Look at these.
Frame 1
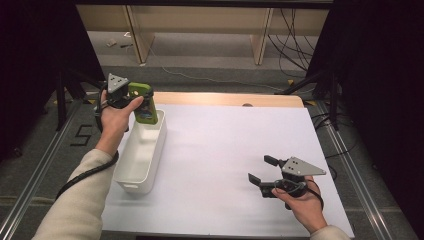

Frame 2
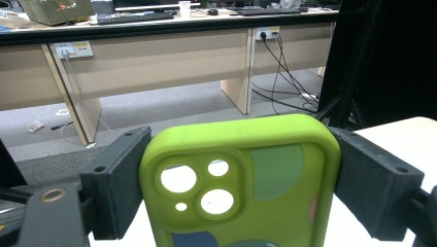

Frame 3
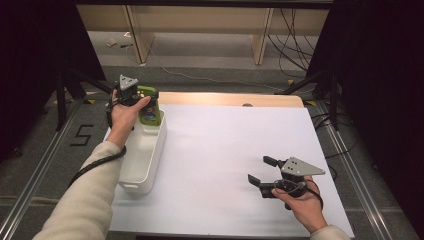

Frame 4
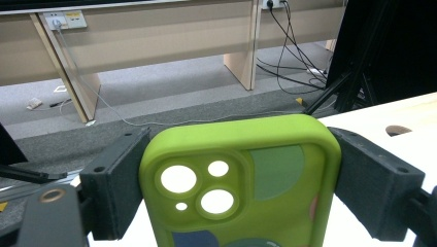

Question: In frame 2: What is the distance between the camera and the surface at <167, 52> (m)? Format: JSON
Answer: {"estimate_m": 1.45}

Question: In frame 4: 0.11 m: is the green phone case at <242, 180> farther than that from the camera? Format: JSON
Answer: {"estimate": false}

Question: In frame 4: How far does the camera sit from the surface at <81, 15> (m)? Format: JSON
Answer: {"estimate_m": 1.16}

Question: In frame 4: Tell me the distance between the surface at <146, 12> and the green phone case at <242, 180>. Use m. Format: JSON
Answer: {"estimate_m": 1.43}

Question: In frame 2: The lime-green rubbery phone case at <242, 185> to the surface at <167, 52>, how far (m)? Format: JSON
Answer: {"estimate_m": 1.49}

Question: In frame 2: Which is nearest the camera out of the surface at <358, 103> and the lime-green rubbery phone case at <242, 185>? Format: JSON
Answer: {"estimate": "lime-green rubbery phone case at <242, 185>"}

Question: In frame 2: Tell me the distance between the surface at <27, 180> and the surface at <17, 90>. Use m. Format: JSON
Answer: {"estimate_m": 0.53}

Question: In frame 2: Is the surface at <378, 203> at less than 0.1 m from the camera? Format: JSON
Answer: {"estimate": true}

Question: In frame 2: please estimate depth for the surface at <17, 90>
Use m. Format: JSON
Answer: {"estimate_m": 1.27}

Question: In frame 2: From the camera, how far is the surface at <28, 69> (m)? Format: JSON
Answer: {"estimate_m": 1.23}

